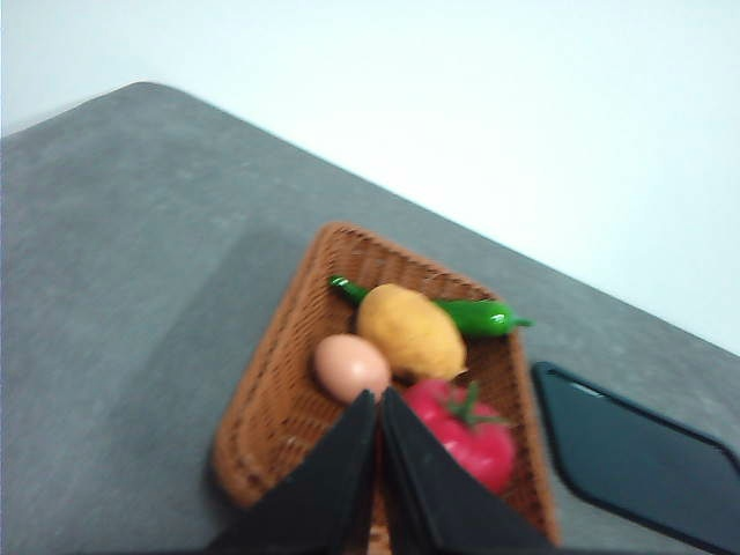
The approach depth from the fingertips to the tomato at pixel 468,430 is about 15.1 cm.
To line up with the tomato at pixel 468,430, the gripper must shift right.
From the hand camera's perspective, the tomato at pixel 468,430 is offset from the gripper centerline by 12.0 cm down.
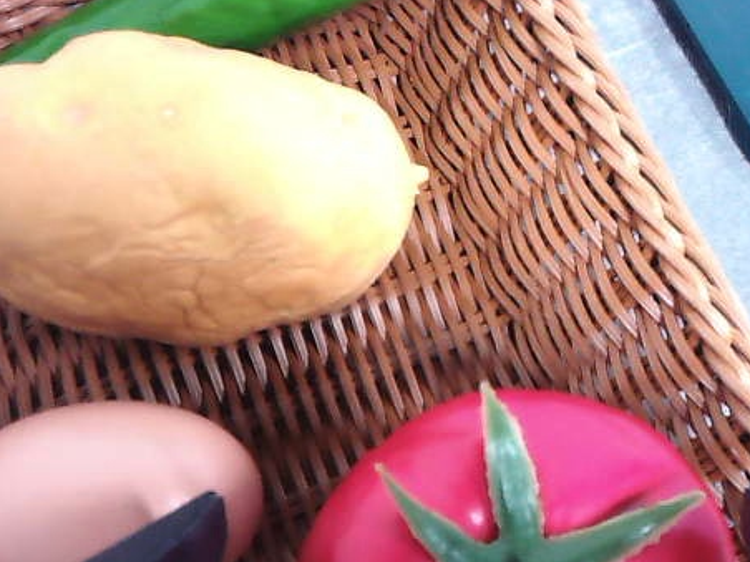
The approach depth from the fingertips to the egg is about 1.9 cm.
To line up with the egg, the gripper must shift left.
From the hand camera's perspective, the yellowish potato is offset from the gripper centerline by 4.6 cm up.
